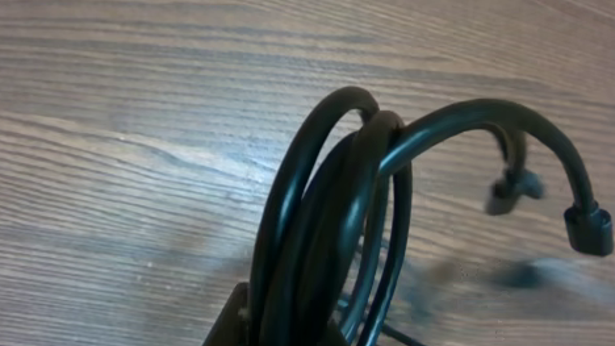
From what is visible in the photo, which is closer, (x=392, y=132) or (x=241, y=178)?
(x=392, y=132)

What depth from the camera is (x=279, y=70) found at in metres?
0.33

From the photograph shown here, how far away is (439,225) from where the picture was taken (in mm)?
346

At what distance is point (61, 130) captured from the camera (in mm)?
278

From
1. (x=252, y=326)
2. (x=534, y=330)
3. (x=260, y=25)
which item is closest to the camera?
(x=252, y=326)

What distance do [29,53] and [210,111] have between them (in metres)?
0.13

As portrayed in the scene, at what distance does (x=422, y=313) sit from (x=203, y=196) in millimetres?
186

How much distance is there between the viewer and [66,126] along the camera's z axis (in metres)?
0.28

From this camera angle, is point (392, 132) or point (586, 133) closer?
point (392, 132)

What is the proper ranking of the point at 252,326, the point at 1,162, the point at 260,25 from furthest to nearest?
the point at 260,25 > the point at 1,162 > the point at 252,326

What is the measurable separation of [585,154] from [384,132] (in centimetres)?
39.1

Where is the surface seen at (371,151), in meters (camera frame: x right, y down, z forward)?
(0.012, -0.004, 0.083)

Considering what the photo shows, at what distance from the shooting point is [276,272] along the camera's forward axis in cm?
7.8

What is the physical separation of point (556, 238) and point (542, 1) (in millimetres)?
225

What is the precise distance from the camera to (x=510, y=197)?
0.37 meters

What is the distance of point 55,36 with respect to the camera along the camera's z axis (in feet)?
0.94

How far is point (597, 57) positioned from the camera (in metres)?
0.42

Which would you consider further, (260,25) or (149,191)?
(260,25)

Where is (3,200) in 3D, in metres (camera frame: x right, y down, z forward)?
(-0.194, 0.018, 0.262)

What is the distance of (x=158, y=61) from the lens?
0.30 m

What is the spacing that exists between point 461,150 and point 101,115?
0.925ft

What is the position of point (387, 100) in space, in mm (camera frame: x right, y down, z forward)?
(64, -59, 350)

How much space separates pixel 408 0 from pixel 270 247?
0.35m
